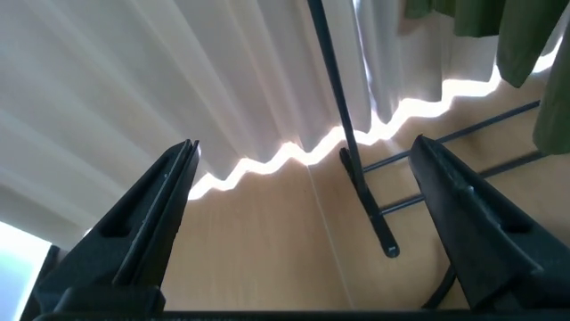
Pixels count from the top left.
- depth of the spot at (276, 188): 108.2 cm
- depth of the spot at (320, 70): 89.2 cm
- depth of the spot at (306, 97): 93.8 cm
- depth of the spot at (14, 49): 69.2 cm
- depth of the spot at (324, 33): 50.1 cm
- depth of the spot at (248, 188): 113.1 cm
